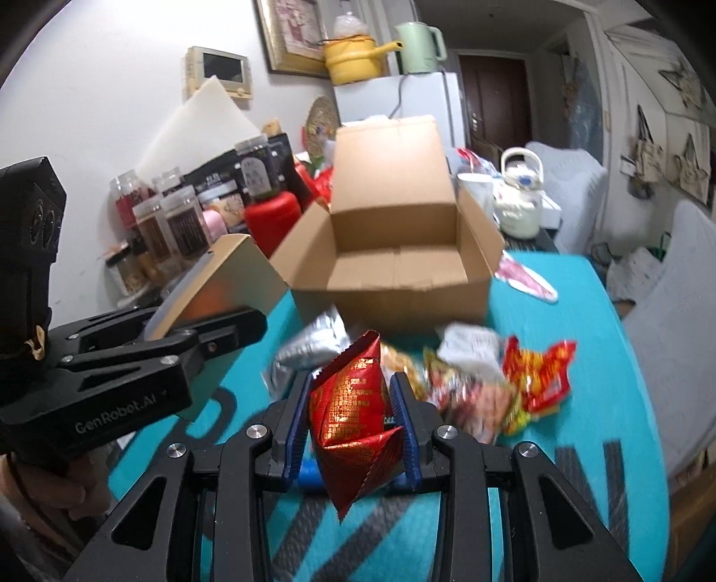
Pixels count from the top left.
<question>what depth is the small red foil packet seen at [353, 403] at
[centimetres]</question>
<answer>approx. 9.2 centimetres</answer>
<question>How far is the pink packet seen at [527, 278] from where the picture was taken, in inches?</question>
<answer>approx. 14.6 inches</answer>
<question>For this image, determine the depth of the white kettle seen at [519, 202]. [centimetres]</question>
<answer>approx. 44.9 centimetres</answer>
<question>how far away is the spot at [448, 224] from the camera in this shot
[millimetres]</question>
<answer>approx. 465 millimetres</answer>
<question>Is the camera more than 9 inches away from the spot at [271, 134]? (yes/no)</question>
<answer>yes</answer>
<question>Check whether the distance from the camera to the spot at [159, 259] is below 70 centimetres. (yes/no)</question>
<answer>yes</answer>
